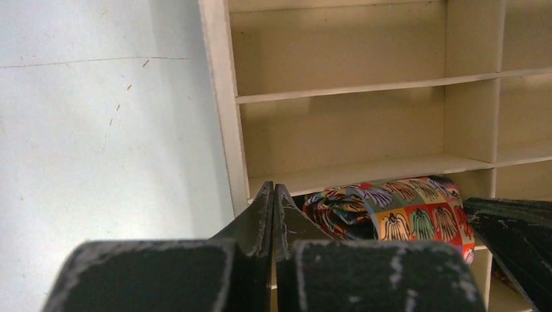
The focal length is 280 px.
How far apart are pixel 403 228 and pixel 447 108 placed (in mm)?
130

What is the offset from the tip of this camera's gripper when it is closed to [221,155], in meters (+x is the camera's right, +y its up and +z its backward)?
(-0.038, 0.019, -0.054)

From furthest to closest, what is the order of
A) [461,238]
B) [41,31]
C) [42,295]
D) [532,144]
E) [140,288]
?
[532,144]
[42,295]
[41,31]
[461,238]
[140,288]

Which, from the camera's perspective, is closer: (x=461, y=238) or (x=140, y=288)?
(x=140, y=288)

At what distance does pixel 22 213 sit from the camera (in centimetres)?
19.1

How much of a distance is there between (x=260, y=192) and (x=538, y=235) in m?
0.145

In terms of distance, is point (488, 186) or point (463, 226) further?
point (488, 186)

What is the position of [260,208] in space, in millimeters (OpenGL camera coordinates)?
(-7, -20, -106)

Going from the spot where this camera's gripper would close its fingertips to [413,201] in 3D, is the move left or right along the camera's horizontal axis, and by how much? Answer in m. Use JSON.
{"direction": "right", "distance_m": 0.074}

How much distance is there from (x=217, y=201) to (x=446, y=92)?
0.196 metres

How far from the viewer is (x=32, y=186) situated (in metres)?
0.189

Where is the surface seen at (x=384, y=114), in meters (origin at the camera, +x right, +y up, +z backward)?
(0.082, 0.032, -0.214)

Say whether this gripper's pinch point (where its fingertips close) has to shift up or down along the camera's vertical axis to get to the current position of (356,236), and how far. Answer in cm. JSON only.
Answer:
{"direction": "down", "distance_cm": 2.9}

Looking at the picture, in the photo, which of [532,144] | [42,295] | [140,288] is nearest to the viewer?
[140,288]

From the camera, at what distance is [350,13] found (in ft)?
0.652

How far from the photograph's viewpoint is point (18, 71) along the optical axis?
175 mm

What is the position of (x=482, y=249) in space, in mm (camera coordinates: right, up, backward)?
(143, -65, -194)

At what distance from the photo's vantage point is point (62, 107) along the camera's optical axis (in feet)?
0.600

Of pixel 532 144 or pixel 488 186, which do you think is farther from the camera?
pixel 532 144

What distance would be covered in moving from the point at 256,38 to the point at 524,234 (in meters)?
0.197

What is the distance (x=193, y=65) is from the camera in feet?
0.624

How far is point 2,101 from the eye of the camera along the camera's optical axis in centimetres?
17.7

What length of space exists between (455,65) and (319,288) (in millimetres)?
231

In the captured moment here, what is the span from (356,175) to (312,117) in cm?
5.4

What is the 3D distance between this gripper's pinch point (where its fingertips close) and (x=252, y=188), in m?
0.048

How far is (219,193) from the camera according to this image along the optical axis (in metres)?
0.208

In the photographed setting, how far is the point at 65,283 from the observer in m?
0.031
